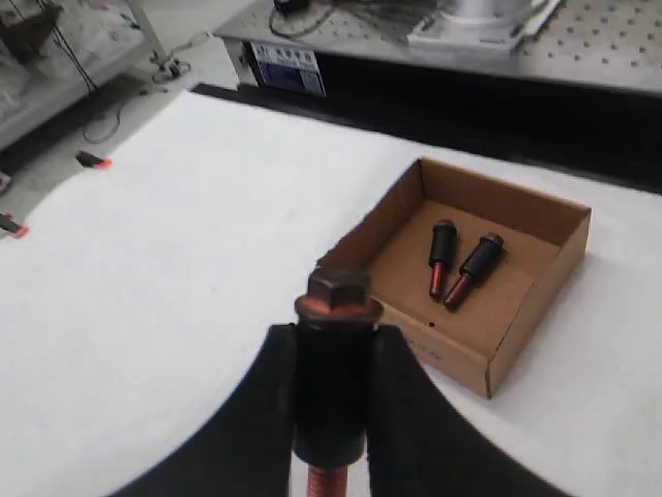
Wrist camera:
distance from camera to pixel (378, 249): 44 cm
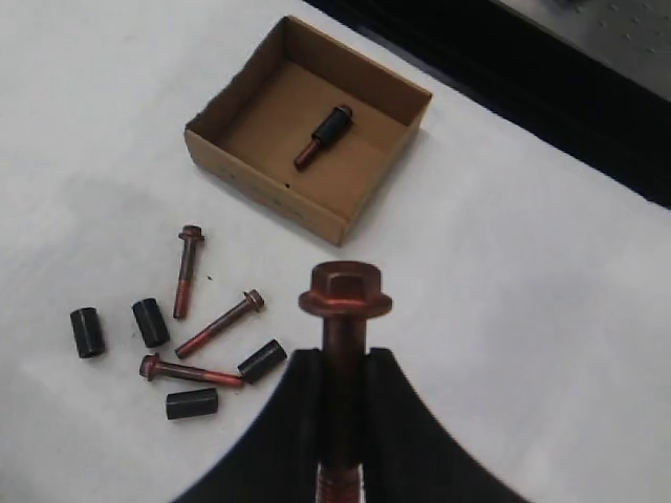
distance from camera to pixel (307, 27): 44 cm
